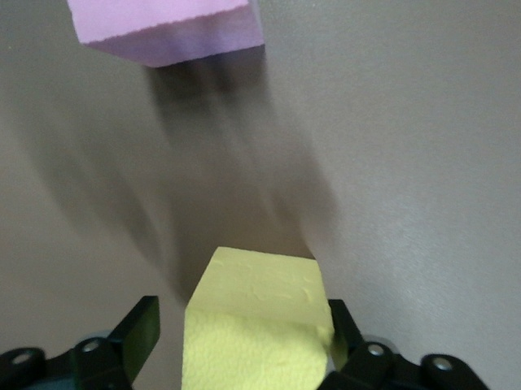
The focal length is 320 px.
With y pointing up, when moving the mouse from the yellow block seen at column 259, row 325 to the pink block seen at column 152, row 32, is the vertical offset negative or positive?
positive

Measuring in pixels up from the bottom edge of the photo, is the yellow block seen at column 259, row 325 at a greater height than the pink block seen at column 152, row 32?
no

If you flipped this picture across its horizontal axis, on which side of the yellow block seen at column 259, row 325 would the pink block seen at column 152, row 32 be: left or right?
left

